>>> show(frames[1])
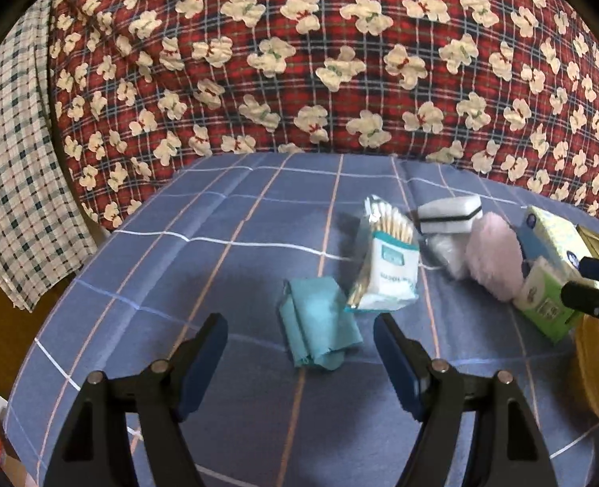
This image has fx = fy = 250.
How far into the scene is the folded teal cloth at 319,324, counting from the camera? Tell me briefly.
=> 139 millimeters from the camera.
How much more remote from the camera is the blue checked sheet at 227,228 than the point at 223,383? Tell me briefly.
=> Something like 120 millimeters.
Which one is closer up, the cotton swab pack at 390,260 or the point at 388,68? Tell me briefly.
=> The cotton swab pack at 390,260 is nearer the lens.
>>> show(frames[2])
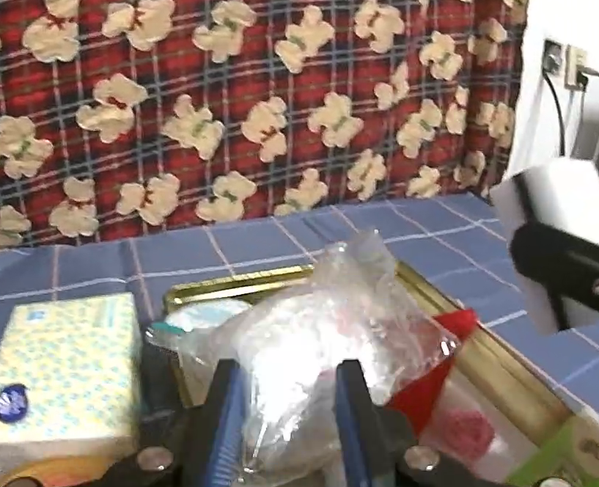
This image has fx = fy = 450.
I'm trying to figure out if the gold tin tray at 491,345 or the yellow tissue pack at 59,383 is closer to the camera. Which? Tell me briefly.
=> The yellow tissue pack, by the look of it.
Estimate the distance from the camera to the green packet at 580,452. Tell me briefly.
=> The camera is 169 millimeters from the green packet at 580,452.
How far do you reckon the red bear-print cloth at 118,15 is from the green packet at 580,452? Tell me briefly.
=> 500 millimeters or so.
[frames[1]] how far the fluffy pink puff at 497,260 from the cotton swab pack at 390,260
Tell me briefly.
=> Close to 92 millimeters.
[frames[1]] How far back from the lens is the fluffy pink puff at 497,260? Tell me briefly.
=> It's about 140 millimeters away.
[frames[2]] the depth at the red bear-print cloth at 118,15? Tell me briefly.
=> 377 millimeters or so.
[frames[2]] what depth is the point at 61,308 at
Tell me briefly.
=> Looks like 265 millimeters.
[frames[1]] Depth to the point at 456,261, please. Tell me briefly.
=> It's roughly 171 millimeters from the lens.
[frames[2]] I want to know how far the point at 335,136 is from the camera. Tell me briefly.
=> Close to 569 millimeters.
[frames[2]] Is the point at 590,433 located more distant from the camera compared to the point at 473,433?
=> no
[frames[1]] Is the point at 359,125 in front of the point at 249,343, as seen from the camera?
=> no
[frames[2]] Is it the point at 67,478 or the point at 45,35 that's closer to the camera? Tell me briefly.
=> The point at 67,478 is closer to the camera.
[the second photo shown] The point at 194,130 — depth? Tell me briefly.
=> The point at 194,130 sits about 486 millimeters away.
